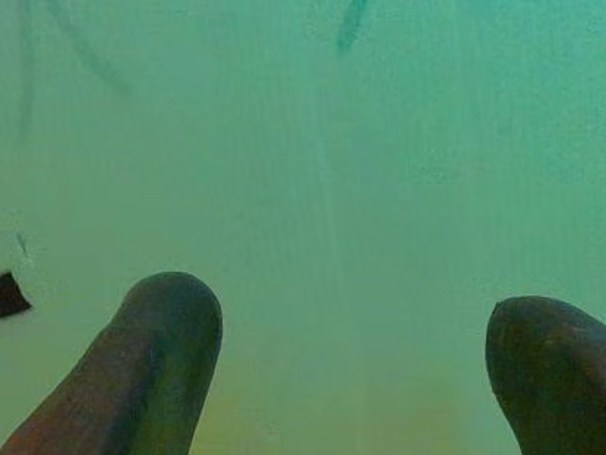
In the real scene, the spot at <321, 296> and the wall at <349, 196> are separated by three centimetres, point to point.
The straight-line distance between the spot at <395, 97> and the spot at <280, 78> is three centimetres.
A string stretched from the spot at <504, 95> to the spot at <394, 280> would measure six centimetres.
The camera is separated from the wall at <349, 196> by eighteen centimetres.
